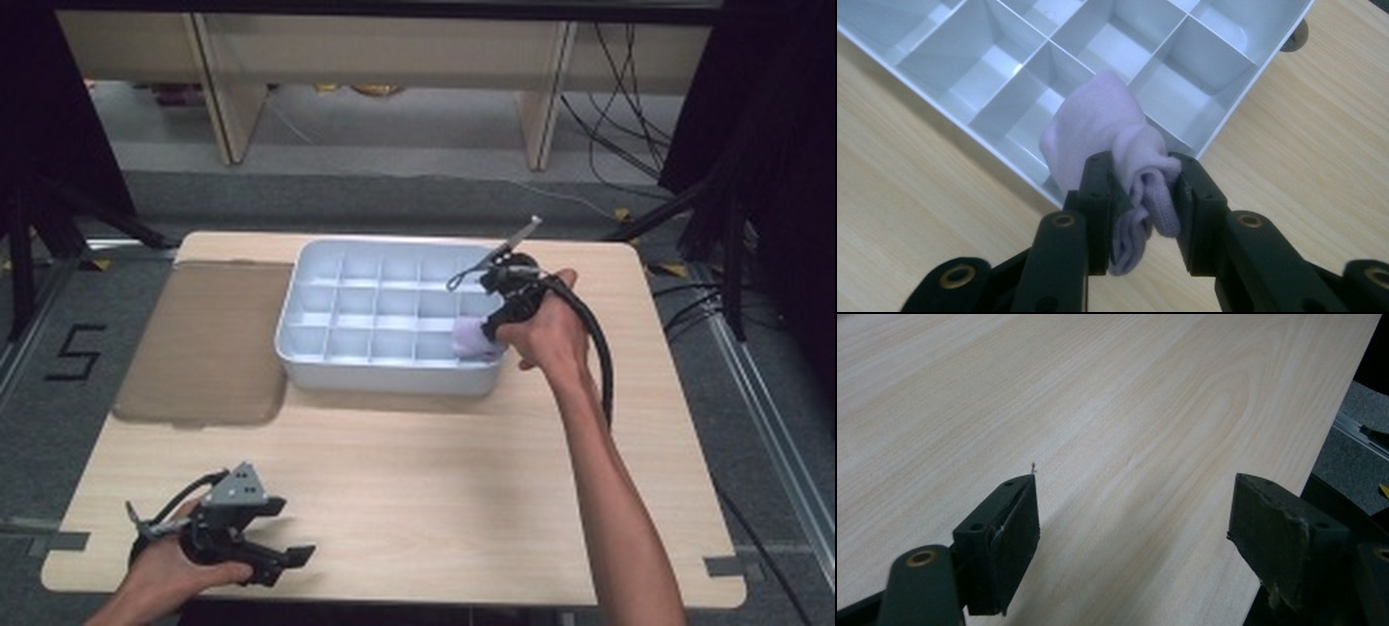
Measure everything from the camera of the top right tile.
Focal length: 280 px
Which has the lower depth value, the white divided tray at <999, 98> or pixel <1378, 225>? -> the white divided tray at <999, 98>
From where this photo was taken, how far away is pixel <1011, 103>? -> 20.8 cm
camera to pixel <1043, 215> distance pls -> 22.8 cm
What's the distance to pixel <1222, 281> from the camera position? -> 7.0 cm
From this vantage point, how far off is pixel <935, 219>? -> 22.2 cm
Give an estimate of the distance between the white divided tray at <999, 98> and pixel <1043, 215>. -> 9.7 cm
